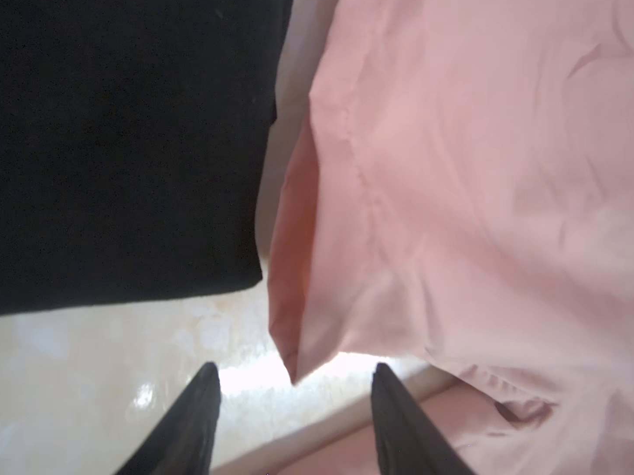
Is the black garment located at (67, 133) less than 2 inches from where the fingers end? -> No
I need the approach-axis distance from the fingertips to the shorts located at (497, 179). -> Around 9.0 centimeters
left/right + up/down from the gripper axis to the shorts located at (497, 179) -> 11.4 centimeters to the right, 3.1 centimeters up
